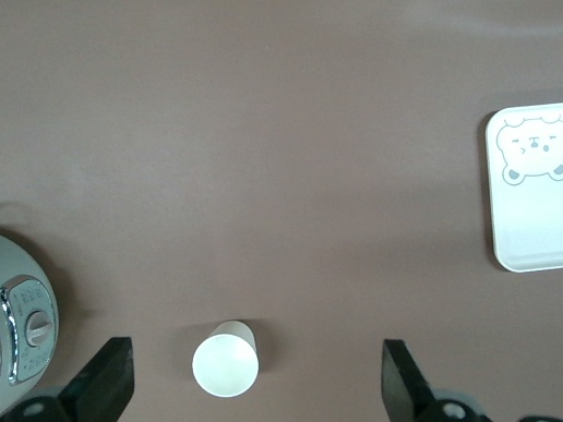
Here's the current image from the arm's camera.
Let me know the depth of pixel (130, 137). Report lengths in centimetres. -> 56.6
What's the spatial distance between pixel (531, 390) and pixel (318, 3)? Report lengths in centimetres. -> 60.6
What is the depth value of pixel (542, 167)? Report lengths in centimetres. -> 56.4
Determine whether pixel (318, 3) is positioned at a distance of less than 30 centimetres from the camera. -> no
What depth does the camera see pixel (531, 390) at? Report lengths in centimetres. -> 58.5
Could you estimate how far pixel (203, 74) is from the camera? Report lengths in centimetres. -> 56.1
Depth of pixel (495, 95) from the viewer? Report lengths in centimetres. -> 56.2
